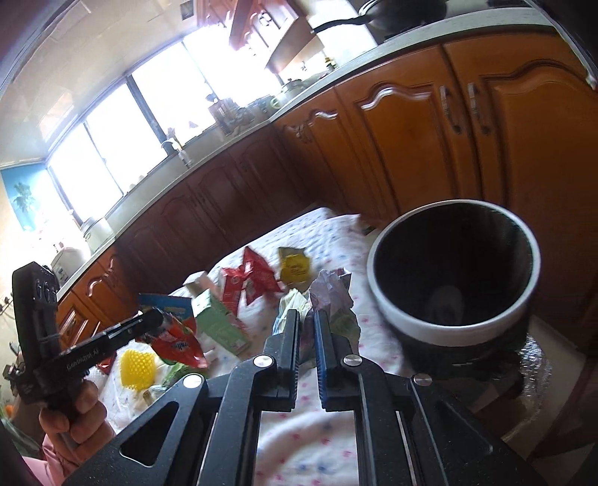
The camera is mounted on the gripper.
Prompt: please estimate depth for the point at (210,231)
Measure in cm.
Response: 150.9 centimeters

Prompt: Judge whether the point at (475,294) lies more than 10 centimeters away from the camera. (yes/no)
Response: Yes

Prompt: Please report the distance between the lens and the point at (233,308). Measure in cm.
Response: 31.4 centimeters

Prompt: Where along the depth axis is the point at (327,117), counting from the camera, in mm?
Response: 784 millimeters

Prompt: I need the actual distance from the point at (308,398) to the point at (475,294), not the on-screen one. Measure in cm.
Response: 28.6 centimeters

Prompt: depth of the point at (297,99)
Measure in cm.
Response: 85.0 centimeters

